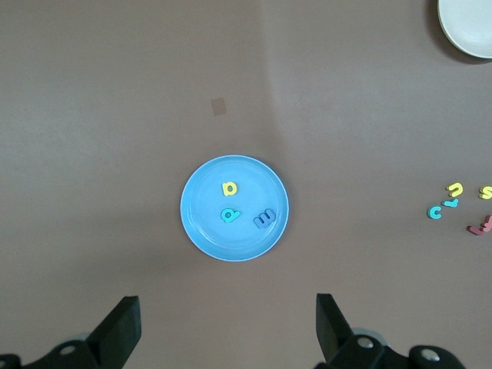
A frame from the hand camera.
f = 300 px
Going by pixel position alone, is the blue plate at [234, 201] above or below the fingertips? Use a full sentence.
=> The blue plate at [234, 201] appears above the fingertips in the frame.
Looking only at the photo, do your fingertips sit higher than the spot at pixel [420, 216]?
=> No.
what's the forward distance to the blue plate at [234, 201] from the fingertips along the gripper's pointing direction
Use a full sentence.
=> Moving straight along its axis, the tool tip reaches the level of the blue plate at [234, 201] after 39.9 centimeters.
